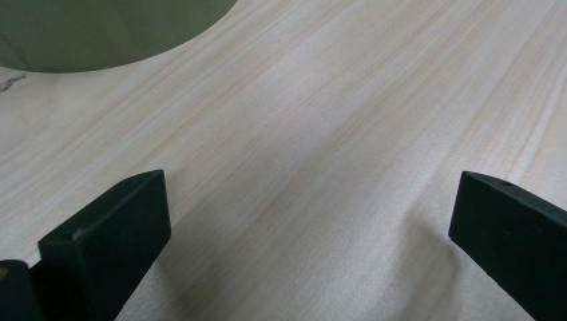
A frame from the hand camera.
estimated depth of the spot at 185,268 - 9.3 cm
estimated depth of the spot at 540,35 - 14.6 cm
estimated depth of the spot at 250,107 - 12.2 cm
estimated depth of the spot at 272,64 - 13.4 cm
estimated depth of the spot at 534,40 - 14.5 cm
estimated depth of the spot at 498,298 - 9.0 cm
